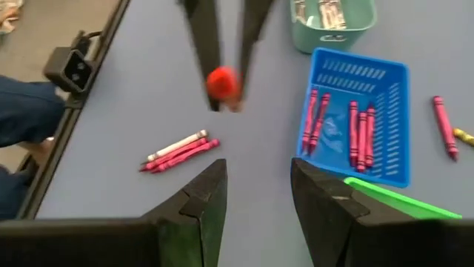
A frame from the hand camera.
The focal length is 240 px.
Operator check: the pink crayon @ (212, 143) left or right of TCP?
Left.

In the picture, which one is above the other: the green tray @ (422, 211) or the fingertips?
The fingertips.

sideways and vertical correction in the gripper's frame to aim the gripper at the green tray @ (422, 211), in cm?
16.6 cm right, then 9.3 cm down.

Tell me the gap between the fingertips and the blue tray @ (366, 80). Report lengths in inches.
10.7 in.

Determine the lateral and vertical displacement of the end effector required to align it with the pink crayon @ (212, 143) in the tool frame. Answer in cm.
3.9 cm left, then 6.3 cm down.

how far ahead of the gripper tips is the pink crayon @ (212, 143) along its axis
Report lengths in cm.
18.1 cm.

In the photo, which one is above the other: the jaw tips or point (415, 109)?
Point (415, 109).

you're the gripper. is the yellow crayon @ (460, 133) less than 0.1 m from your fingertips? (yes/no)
No.

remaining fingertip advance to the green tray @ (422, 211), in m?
0.090 m.

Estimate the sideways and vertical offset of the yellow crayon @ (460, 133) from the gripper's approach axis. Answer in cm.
27.5 cm right, then 5.2 cm down.

